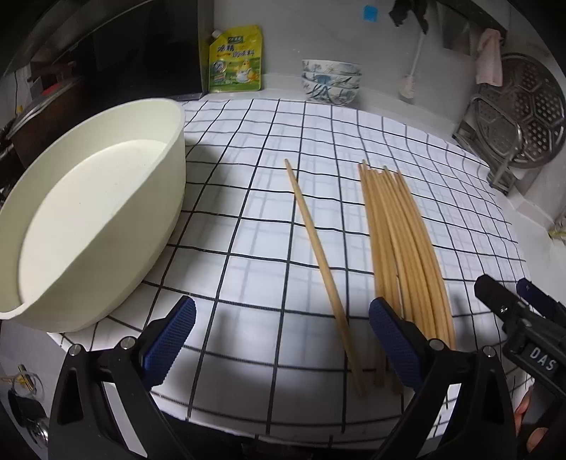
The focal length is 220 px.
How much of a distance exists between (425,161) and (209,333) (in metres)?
0.381

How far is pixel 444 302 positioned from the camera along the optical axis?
147 millimetres

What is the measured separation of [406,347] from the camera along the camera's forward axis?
6.7 cm

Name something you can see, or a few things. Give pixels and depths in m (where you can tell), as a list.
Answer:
- yellow refill pouch (236,58): 0.360 m
- large cream basin (85,226)
- checked cloth (248,219): 0.187 m

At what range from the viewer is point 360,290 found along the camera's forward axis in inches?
6.10

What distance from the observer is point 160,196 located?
11.9cm

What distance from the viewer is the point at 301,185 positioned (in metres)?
0.219

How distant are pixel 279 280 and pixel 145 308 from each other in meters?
0.104

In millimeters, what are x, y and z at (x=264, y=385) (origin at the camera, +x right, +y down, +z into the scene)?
(-11, 90, 109)

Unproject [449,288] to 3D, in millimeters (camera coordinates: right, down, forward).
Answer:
(160, 49, 158)

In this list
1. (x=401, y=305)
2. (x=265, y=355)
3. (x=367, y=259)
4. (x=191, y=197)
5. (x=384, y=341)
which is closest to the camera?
(x=384, y=341)

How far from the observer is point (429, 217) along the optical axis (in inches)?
8.29

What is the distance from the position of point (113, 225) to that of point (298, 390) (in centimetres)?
13.9

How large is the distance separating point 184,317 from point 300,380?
0.262 feet

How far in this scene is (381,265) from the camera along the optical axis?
0.166 meters

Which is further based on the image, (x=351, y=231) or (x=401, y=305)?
(x=351, y=231)

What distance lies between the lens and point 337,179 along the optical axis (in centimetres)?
23.0

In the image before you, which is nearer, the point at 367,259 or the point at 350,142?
the point at 367,259
